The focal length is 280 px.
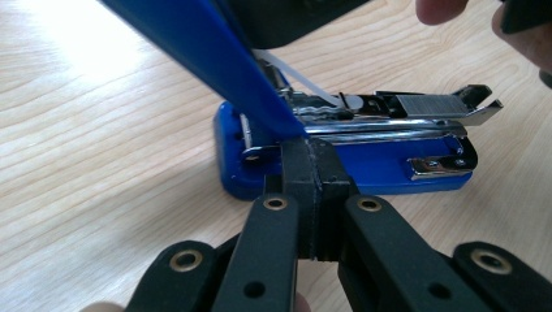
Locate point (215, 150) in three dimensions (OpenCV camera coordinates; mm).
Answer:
(-28, -3, 128)

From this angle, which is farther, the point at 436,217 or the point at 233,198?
the point at 436,217

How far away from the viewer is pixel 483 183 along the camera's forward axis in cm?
16.0

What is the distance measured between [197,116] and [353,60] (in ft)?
0.40

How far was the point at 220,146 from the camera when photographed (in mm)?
120

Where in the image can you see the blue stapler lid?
(215,59)

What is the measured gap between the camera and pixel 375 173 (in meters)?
0.13

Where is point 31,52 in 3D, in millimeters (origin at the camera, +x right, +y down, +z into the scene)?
(-116, -49, 133)

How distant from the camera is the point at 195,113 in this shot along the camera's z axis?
137 mm

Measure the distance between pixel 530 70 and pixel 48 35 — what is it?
366mm

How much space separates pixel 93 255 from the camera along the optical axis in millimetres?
93

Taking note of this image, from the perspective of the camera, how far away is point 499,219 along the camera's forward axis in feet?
0.49

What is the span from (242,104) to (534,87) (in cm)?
28.2

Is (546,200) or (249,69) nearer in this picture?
(249,69)

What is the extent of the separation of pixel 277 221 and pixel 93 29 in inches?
6.44

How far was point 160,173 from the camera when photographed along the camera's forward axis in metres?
0.12

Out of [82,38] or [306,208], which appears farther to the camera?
[82,38]

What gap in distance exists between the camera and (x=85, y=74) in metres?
0.13
